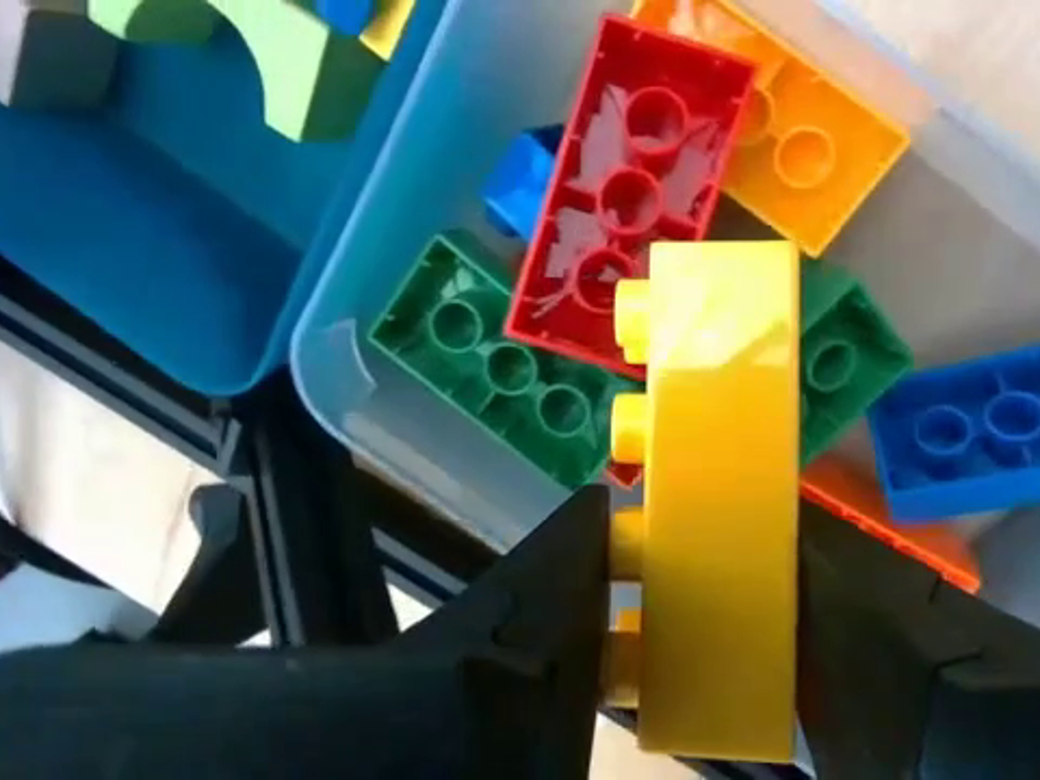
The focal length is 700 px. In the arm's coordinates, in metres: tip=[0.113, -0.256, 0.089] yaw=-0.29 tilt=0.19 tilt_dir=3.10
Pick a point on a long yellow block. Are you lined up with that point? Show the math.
Long yellow block: pixel (718, 488)
Going straight down, the gripper lands at: (669, 518)
Offset right in the picture ≈ 0.007 m
Offset up in the picture ≈ 0.017 m
Picture right, in the arm's axes = (cos(yaw), sin(yaw)) = (cos(-0.29), sin(-0.29)) = (0.958, -0.286)
Picture up, in the arm's axes = (-sin(yaw), cos(yaw)) = (0.286, 0.958)
Move = offset right · picture right + offset up · picture up = 0.007 · (0.958, -0.286) + 0.017 · (0.286, 0.958) = (0.012, 0.014) m
Goal = tip + move = (0.113, -0.256) + (0.012, 0.014) = (0.125, -0.242) m
Distance to move = √(0.012² + 0.014²) = 0.018 m
Lined up (within 0.02 m)? 0.018 < 0.02, so yes
